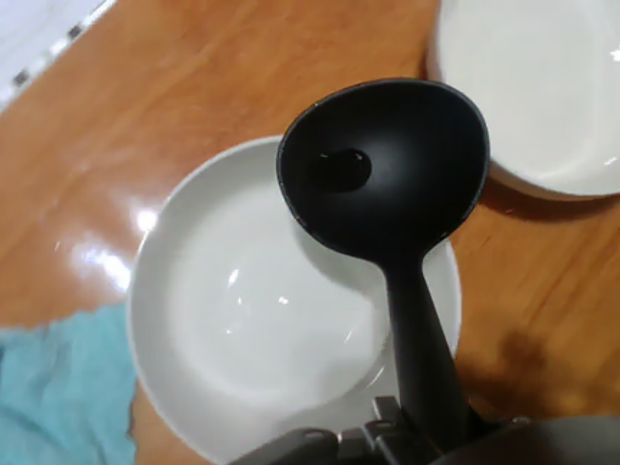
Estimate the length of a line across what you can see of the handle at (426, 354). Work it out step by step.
Physical span ≈ 1.4 cm
Edges: (396, 365), (447, 348)
Span in pixels = sqrt((447 - 396)^2 + (365 - 348)^2) = 54 px
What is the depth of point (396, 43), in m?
0.451
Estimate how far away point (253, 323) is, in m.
0.417
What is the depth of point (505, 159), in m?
0.437
